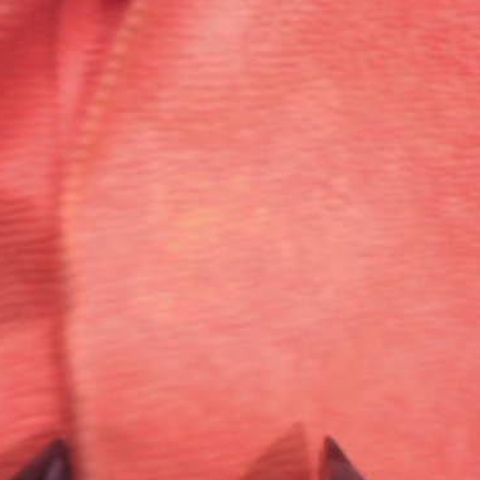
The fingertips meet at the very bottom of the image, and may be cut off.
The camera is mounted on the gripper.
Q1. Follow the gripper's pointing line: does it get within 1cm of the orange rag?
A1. no

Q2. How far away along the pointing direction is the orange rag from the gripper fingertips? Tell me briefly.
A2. 3.8cm in the pointing direction.

